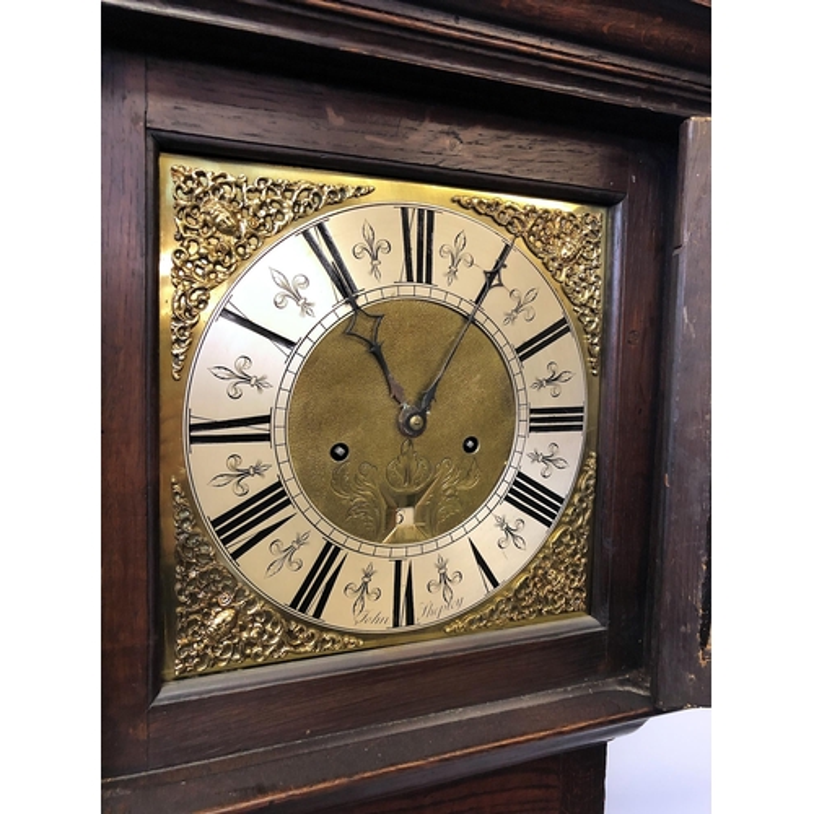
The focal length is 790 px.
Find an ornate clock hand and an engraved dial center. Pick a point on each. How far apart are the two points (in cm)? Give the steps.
Ornate clock hand: pixel (419, 412), depth ≈ 47.9 cm
Engraved dial center: pixel (375, 438), depth ≈ 47.4 cm
Difference across the image ≈ 3.1 cm
Depth difference = 47.9 - 47.4 = 0.5 cm
Distance = √(difference across the image² + depth difference²) = √(3.1² + 0.5²) = 3.1 cm
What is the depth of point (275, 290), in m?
0.449
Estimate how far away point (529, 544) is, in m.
0.514
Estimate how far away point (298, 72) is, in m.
0.438
